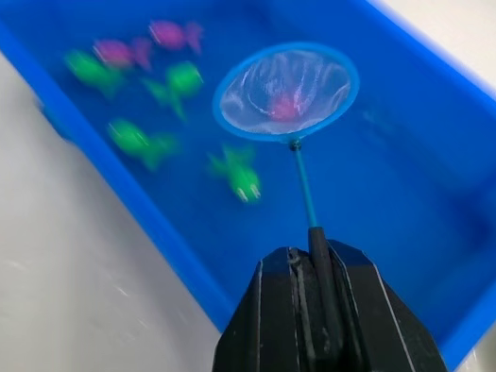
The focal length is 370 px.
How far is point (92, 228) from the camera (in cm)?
23.0
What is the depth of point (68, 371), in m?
0.200
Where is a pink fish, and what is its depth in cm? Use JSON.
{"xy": [174, 37], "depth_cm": 27.0}
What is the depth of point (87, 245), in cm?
22.7
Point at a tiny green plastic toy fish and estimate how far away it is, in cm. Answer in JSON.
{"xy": [234, 167], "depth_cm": 22.7}
